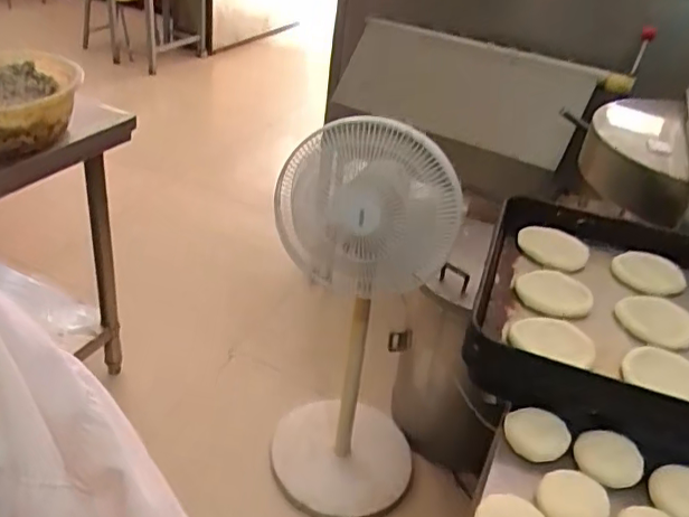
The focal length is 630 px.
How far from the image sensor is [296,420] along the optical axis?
1679mm

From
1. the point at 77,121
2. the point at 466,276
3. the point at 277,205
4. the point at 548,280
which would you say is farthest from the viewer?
the point at 77,121

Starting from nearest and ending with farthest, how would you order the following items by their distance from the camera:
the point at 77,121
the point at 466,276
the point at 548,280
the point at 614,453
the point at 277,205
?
the point at 614,453 < the point at 548,280 < the point at 277,205 < the point at 466,276 < the point at 77,121

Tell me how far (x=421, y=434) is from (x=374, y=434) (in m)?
0.168

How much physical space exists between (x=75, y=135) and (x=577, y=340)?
1.283m

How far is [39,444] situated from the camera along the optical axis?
0.696ft

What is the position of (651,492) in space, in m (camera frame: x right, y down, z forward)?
(0.319, 0.244, 0.683)

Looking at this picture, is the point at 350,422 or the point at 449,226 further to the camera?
the point at 350,422

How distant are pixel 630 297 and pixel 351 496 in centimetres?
99.8

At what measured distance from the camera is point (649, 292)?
0.924 m

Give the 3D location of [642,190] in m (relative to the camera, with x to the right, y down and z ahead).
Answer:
(0.512, -0.117, 1.113)

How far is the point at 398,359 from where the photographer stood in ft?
5.335

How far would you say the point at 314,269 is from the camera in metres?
1.353

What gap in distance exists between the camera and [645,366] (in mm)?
781

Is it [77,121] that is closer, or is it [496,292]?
[496,292]

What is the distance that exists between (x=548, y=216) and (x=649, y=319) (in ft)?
0.803

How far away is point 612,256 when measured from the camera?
0.997m

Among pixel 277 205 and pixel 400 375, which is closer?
pixel 277 205

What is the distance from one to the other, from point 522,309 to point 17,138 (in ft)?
3.182

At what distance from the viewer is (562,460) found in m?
0.705

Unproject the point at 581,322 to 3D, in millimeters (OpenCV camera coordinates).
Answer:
(321, 87, 881)

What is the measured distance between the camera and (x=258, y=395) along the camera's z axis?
199.3 cm

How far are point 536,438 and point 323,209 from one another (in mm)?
571
